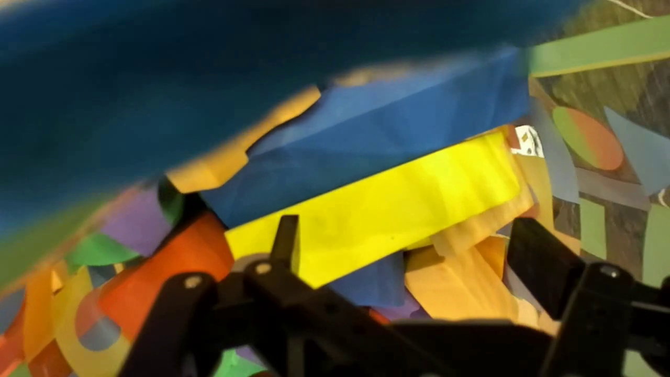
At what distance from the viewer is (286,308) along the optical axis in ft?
0.30

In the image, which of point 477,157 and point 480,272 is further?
point 480,272

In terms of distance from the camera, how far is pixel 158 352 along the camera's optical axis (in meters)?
0.08

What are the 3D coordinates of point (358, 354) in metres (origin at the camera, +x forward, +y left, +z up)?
(0.076, -0.004, -0.033)

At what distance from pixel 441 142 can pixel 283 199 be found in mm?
86

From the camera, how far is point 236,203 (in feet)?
0.65

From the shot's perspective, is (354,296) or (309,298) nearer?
(309,298)

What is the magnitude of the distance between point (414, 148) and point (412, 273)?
3.52 inches

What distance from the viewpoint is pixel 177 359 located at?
0.08 m

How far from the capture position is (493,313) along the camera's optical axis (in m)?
0.24

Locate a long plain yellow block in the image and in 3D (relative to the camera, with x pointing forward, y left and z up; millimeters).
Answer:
[387, 199], at (183, -24, -5)

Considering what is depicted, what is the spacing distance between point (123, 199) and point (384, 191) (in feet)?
0.39

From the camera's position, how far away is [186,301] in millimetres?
97

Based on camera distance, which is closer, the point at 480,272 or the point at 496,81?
the point at 496,81

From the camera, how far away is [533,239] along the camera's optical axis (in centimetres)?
14.2

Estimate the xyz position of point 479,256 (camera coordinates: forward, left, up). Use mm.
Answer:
(251, -93, -44)

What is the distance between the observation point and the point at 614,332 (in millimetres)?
84

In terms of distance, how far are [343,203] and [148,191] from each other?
0.09m
